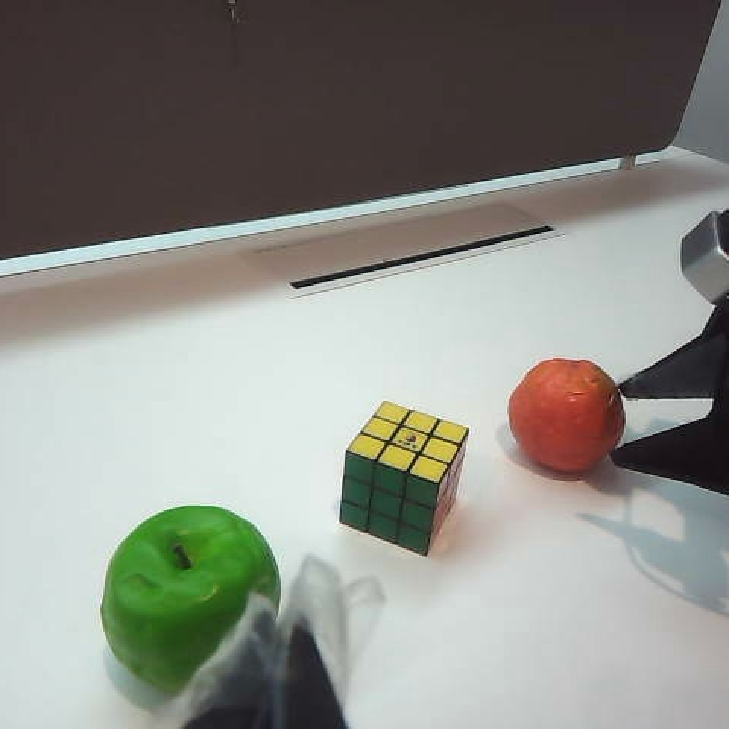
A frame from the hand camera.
The width across the fruit at (565, 406) works out to 2.8 inches.
Of the fruit at (565, 406) and the cube, nearest the camera position is the cube.
